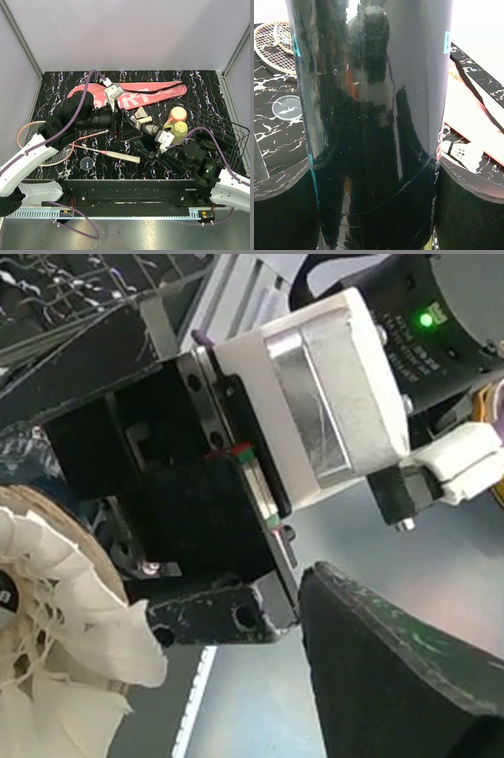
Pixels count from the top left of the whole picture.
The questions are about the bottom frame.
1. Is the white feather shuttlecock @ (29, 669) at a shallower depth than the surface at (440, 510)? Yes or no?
yes
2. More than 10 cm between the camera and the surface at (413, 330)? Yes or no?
yes
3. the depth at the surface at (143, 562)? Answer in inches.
11.6 in
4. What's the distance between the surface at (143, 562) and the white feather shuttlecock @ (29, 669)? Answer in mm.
136 mm
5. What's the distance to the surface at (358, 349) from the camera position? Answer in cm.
18.4 cm
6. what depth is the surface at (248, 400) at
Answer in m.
0.237 m
